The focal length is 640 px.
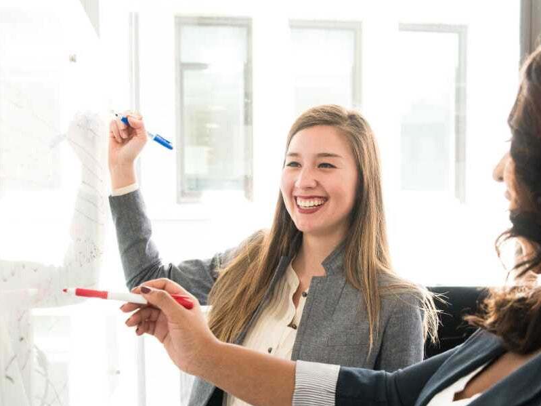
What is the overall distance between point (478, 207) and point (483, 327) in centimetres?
220

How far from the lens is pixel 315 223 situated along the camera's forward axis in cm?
152

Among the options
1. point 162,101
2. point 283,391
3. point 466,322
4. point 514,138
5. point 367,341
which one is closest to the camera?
point 514,138

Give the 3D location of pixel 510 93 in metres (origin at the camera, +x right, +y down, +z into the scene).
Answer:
(1.13, -0.51, 3.08)

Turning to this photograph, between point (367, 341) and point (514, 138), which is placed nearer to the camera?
point (514, 138)

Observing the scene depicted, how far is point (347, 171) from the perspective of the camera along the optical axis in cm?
155

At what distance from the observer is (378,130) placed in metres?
2.88

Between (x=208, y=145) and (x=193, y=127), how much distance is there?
0.33ft

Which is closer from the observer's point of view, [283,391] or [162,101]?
[283,391]

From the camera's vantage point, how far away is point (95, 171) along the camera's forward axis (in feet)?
4.24

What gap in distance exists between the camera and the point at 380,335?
56.2 inches

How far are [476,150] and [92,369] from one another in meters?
2.38

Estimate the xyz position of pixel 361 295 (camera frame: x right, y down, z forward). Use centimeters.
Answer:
(21, 21, 146)

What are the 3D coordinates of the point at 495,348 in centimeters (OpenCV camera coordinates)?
(32, 21, 92)

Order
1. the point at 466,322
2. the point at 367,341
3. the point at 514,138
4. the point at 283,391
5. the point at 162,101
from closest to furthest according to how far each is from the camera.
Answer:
the point at 514,138, the point at 283,391, the point at 367,341, the point at 466,322, the point at 162,101

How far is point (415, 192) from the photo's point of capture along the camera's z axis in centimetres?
303

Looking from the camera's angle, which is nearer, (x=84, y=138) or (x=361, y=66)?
(x=84, y=138)

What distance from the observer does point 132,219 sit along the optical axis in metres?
1.57

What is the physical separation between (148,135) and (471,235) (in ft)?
6.42

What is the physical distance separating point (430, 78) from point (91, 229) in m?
2.16

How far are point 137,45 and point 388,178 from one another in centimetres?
124

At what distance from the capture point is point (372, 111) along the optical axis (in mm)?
2898

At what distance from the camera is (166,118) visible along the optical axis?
2.67 meters
